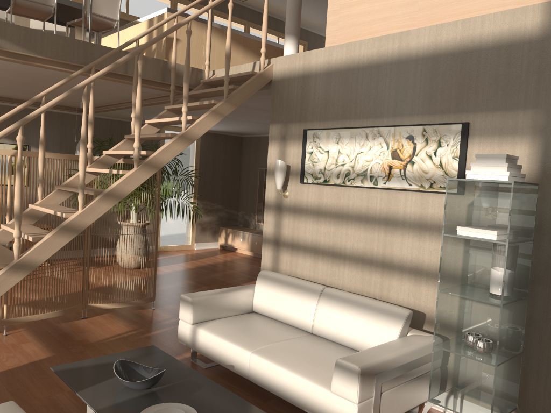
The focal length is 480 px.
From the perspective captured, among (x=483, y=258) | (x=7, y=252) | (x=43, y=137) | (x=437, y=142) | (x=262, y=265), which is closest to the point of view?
(x=483, y=258)

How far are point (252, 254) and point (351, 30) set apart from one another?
5757mm

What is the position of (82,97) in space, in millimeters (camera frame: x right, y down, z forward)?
(-1395, -788, 3451)

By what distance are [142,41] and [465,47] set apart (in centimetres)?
471

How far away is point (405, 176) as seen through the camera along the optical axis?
11.7ft

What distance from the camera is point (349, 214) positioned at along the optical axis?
395cm

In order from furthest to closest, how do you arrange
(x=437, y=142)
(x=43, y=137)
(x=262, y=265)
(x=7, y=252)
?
(x=262, y=265) > (x=43, y=137) > (x=7, y=252) > (x=437, y=142)

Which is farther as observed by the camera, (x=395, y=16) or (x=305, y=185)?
(x=305, y=185)

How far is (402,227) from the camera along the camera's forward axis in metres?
3.59

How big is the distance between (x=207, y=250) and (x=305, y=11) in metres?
5.44

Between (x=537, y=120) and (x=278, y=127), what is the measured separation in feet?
7.53

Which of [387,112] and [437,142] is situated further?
[387,112]

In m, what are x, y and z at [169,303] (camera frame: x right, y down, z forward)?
(-1.24, 1.14, 5.58)

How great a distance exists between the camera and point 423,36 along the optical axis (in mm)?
3466

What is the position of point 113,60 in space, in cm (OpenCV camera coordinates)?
(-158, -142, 464)

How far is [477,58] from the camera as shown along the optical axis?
3.18 metres

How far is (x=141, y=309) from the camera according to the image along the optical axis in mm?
5270

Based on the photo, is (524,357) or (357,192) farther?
(357,192)

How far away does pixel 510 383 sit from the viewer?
261cm

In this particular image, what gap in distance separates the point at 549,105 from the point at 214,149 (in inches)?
295

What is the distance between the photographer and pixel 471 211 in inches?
114

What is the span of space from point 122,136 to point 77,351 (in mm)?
5172

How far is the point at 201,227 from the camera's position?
9.71 metres
